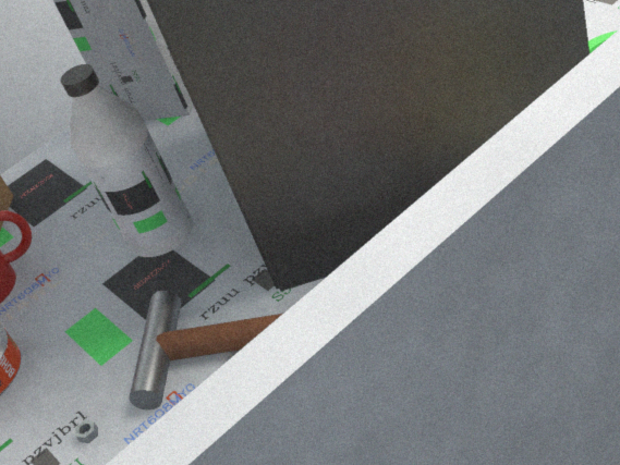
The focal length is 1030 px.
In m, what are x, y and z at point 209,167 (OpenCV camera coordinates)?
(-0.104, -0.068, 1.068)

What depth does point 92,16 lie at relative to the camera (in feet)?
3.542

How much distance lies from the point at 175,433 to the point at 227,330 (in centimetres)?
56.6

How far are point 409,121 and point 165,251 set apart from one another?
0.300 meters

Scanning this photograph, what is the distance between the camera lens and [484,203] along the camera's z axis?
31.8 cm

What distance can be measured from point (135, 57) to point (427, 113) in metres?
0.422

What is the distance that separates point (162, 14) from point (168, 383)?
12.33 inches

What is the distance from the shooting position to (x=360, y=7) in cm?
73.6

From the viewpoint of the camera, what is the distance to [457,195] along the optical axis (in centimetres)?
32.4

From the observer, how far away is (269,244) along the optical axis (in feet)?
2.842

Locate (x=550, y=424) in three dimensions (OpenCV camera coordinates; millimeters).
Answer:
(94, 75, 400)

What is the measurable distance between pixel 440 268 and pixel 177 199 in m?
0.683

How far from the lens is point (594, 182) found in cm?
35.3

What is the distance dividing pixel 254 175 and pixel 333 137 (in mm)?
70

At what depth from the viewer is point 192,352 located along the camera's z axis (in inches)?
33.81

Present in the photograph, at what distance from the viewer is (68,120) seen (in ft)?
4.620

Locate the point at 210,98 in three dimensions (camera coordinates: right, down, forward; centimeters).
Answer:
(-7.4, -10.0, 76.7)

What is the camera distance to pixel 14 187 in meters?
1.145
